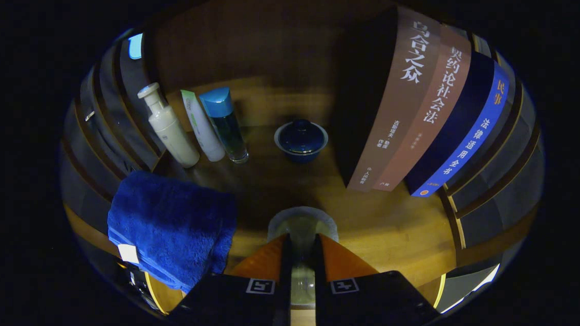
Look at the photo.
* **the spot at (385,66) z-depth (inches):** 3.6
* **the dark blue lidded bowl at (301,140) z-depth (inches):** 8.6
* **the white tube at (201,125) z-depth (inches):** 8.3
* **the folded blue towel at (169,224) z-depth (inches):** 5.2
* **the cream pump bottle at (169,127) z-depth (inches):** 7.8
